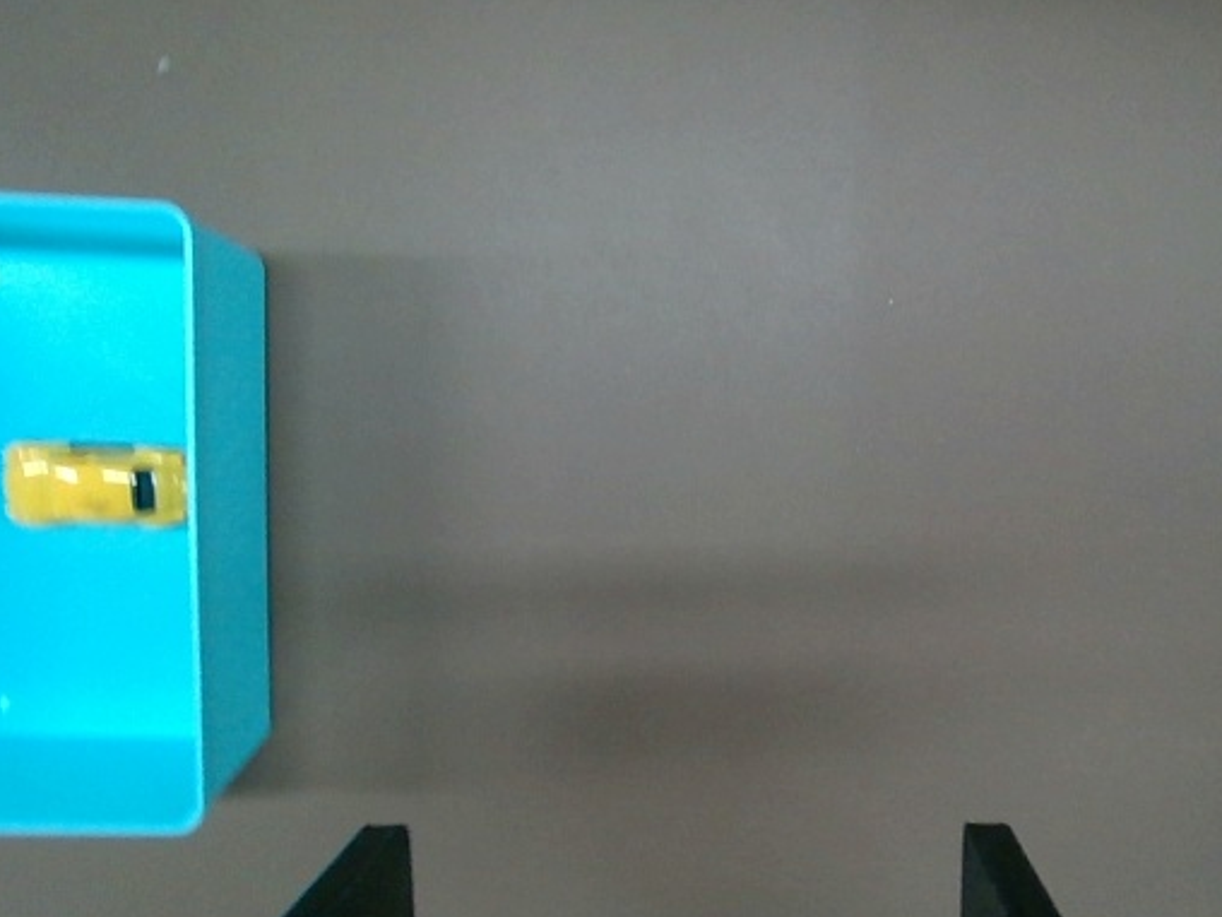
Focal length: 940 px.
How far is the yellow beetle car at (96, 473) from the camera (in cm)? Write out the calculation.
True size ≈ 4.5 cm
Opposite edges: (96, 444), (96, 523)
Size in the image = 523 - 444 = 79 px
Distance from the camera = focal length × true size / size in the image = 940 × 4.5 / 79 = 53.5 cm
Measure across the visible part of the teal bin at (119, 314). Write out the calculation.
True size ≈ 31.5 cm
Opposite edges: (121, 200), (121, 831)
Size in the image = 831 - 200 = 631 px
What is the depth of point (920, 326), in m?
0.56
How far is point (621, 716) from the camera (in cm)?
58.5
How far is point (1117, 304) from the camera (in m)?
0.57
